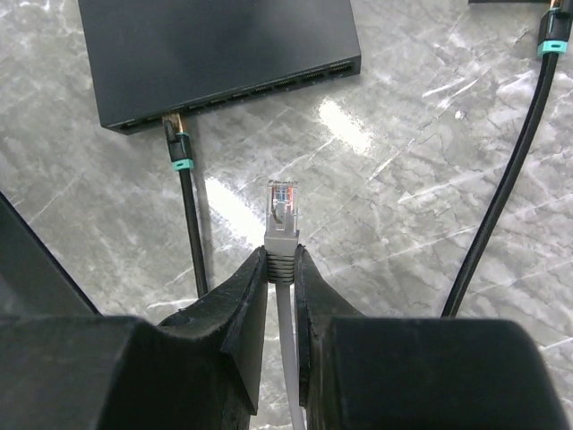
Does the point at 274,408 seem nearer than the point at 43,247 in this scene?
Yes

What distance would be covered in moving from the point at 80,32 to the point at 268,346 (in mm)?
248

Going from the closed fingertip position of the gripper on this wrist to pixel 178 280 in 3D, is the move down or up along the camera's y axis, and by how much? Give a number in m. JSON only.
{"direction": "down", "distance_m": 0.026}

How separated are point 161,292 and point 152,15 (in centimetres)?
17.1

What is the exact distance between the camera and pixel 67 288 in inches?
9.57

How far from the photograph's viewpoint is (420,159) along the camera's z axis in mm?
205

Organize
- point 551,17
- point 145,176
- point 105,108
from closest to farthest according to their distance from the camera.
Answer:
1. point 551,17
2. point 105,108
3. point 145,176

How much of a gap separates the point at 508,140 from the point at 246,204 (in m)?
0.157

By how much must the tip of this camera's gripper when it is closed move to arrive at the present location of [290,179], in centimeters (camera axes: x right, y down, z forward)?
(0.4, -3.9, 6.8)

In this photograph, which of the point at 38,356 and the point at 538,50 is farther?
the point at 538,50

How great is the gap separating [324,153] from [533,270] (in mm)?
135

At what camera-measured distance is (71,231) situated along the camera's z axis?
0.799 ft

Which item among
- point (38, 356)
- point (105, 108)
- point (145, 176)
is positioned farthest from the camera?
point (145, 176)

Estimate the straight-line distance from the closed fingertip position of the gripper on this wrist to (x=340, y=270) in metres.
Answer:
0.074

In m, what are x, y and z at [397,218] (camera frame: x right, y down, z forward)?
(0.062, 0.003, 0.207)

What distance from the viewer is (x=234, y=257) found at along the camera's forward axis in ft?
0.735

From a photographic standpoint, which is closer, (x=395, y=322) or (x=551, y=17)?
(x=395, y=322)

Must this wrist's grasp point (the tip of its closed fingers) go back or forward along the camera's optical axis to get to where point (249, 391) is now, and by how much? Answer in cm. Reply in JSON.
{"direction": "back", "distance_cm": 6.0}

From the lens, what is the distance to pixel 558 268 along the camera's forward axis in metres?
0.194

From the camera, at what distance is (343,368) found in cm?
3.2

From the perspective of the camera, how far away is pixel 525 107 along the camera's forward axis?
196mm

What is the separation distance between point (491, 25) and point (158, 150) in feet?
0.704

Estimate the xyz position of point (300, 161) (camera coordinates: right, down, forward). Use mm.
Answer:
(4, -32, 217)

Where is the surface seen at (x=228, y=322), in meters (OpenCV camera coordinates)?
(-0.014, 0.023, 0.074)

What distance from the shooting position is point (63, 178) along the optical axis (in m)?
0.244

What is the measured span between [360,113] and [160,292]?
0.563 feet

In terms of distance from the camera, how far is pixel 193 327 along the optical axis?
2.73 inches
